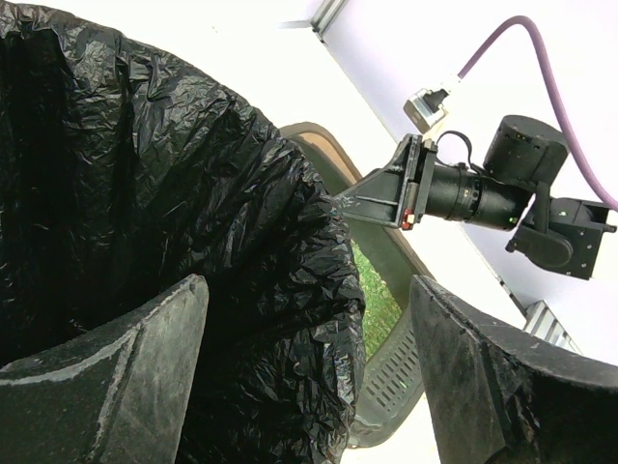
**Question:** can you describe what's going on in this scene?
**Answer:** a shiny, wrinkled black plastic bag fills much of the left side, in front of a grey-green container with slotted sides and something grassy green showing inside. another black robot arm with a purple cable reaches in from the right, its gripper near the edge of the bag. the surface around them is white, and two dark gripper fingers poke in from the bottom.

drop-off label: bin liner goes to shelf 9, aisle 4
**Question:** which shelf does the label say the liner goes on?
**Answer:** shelf 9

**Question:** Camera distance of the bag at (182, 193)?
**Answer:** 23.5 cm

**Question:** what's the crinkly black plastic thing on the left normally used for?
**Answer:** holding trash

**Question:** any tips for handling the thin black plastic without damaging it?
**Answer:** pinch it gently by the edge and lift slowly so it doesn't snag or tear.

